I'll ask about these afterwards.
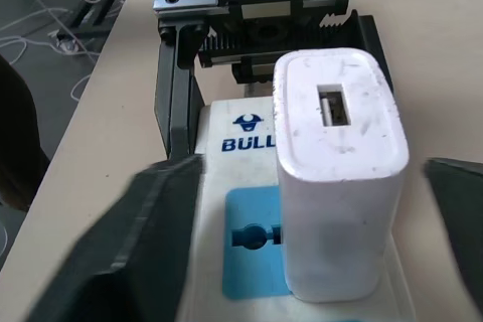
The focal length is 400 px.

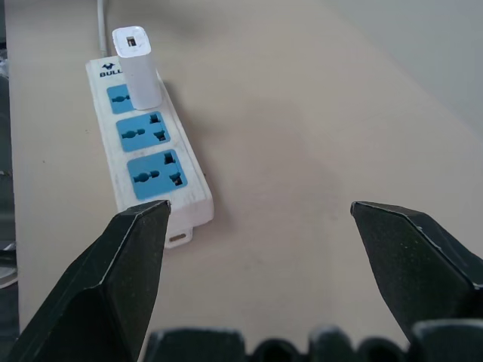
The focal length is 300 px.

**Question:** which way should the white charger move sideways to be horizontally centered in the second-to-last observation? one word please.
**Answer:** left

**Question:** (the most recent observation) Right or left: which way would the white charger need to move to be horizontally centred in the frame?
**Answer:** right

